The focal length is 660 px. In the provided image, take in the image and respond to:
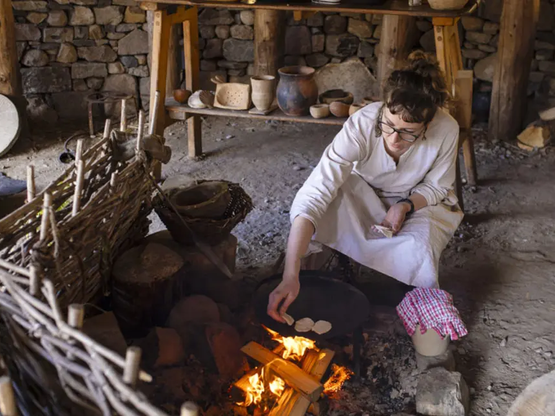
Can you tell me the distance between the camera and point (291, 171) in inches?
214

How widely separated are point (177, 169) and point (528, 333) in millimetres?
3164

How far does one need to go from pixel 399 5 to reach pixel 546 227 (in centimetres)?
181

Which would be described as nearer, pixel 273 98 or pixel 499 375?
pixel 499 375

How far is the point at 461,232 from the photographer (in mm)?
4407

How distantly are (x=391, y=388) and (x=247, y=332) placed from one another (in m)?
0.68

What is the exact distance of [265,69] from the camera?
6517 mm

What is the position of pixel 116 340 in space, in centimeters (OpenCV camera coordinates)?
(-58, 47, 237)

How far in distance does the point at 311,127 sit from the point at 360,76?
0.77 meters

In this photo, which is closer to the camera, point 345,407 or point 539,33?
point 345,407

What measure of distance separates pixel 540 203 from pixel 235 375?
3048 millimetres

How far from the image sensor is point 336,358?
2.99 meters

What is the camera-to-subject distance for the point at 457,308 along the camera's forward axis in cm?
355

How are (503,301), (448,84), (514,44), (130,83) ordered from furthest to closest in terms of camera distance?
(130,83)
(514,44)
(448,84)
(503,301)

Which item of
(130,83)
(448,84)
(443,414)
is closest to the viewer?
(443,414)

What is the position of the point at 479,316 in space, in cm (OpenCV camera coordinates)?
(106, 57, 346)

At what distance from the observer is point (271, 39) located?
6395mm

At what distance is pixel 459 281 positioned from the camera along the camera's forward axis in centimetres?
381

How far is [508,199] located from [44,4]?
454 cm

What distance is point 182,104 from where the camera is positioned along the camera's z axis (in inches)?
203

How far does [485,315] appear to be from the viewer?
3470mm

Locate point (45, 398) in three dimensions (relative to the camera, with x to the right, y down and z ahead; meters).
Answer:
(-0.71, 0.59, 2.04)

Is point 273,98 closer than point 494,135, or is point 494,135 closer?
point 273,98
